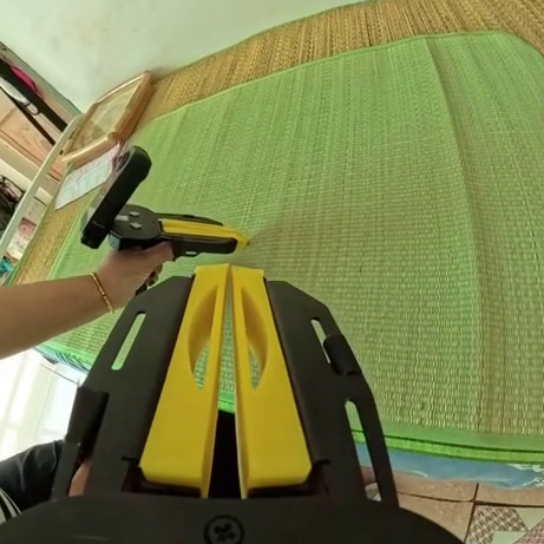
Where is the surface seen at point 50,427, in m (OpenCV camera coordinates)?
(-1.148, 0.830, 1.367)

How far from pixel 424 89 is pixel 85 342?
792 mm

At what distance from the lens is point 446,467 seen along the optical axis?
0.297m

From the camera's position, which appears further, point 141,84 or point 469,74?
point 141,84

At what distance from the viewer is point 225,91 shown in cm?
79.8

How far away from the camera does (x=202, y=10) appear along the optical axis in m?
0.815

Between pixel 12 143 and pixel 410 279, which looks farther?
pixel 12 143

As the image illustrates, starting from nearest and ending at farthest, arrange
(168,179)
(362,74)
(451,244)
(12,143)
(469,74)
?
1. (451,244)
2. (469,74)
3. (362,74)
4. (168,179)
5. (12,143)

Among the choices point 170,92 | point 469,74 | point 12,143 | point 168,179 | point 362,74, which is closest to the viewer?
point 469,74

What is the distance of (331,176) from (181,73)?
82.4 centimetres

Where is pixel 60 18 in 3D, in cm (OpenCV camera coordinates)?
(-72.3, -92.6, 81.6)

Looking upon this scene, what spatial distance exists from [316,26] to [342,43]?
0.150 meters

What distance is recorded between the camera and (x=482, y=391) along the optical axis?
0.951 feet

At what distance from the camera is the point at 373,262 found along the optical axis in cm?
41.6

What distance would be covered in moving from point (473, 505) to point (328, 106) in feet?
3.155

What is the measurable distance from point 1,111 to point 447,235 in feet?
7.203

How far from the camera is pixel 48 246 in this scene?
88.7 cm

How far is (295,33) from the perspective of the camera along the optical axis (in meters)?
0.782

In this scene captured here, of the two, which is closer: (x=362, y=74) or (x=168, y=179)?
(x=362, y=74)

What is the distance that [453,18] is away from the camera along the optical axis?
562 mm

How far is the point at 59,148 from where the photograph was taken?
42.39 inches

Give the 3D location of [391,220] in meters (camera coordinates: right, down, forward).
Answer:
(0.162, -0.070, 0.432)

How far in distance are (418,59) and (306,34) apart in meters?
0.366
